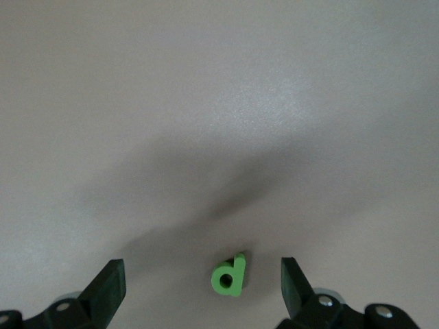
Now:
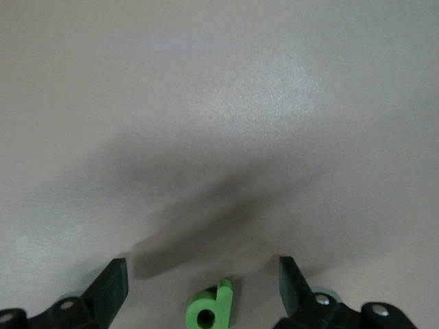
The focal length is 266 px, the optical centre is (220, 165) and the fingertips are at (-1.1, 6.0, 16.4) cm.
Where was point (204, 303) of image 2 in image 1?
[224, 269]
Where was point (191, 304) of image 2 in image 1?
[215, 270]
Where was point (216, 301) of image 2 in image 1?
[233, 268]
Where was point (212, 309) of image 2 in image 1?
[230, 274]
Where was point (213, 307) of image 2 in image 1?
[231, 272]
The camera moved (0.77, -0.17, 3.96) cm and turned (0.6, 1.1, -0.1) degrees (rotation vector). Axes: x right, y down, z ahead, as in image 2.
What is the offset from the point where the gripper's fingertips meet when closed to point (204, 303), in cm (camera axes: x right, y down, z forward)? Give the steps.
In image 1: (224, 269)
Lens distortion: small
Corrected for the turn = (224, 269) rotated by (-0.6, -1.1, 0.1) degrees = (219, 272)
Parallax in y = 272 - 303 = -31 px
Pixels from centre = 272 - 165 = 107 px
Depth = (focal length * move down - pixels from centre * move ahead) / parallax = (266 * (-0.17) - 107 * 3.96) / (-31) = (-45.22 - 423.72) / (-31) = -468.94 / (-31) = 15.1 cm
Right of the camera = (x - centre x) * depth / focal length = (204 - 220) * 15.1 / 266 = -0.9 cm
Down from the camera = (y - centre y) * depth / focal length = (303 - 165) * 15.1 / 266 = 7.8 cm
From the fingertips = (right, down, depth) - fingertips = (-0.9, 7.8, 15.1) - (-1.1, 6.0, 16.4) = (0.2, 1.8, -1.3) cm
Between the fingers? maybe
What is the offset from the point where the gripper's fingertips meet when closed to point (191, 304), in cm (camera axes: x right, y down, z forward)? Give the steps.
In image 1: (215, 270)
Lens distortion: small
Corrected for the turn = (215, 270) rotated by (-0.6, -1.1, 0.1) degrees = (210, 273)
Parallax in y = 273 - 304 = -31 px
Pixels from centre = 273 - 165 = 108 px
Depth = (focal length * move down - pixels from centre * move ahead) / parallax = (266 * (-0.17) - 108 * 3.96) / (-31) = (-45.22 - 427.68) / (-31) = -472.9 / (-31) = 15.3 cm
Right of the camera = (x - centre x) * depth / focal length = (191 - 220) * 15.3 / 266 = -1.7 cm
Down from the camera = (y - centre y) * depth / focal length = (304 - 165) * 15.3 / 266 = 8.0 cm
From the fingertips = (right, down, depth) - fingertips = (-1.7, 8.0, 15.3) - (-1.1, 6.0, 16.4) = (-0.6, 2.0, -1.1) cm
Between the fingers? no
